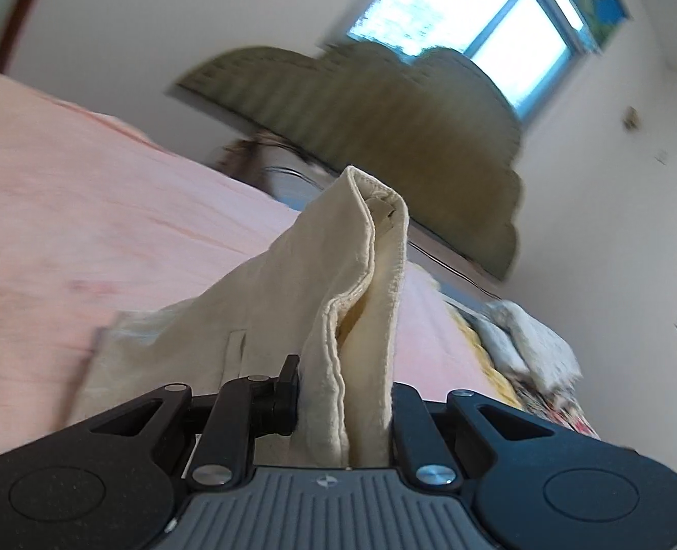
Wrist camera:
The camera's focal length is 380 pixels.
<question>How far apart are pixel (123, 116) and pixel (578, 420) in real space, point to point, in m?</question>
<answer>2.18m</answer>
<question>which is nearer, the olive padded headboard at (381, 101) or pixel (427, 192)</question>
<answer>the olive padded headboard at (381, 101)</answer>
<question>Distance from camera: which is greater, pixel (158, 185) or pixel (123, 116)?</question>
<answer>pixel (123, 116)</answer>
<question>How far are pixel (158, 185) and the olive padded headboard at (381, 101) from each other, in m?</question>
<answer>1.22m</answer>
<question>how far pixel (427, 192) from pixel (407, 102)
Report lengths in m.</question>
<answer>0.49m</answer>
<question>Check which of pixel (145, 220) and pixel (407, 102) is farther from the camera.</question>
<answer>pixel (407, 102)</answer>
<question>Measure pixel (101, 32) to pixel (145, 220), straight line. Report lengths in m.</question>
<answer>1.22m</answer>
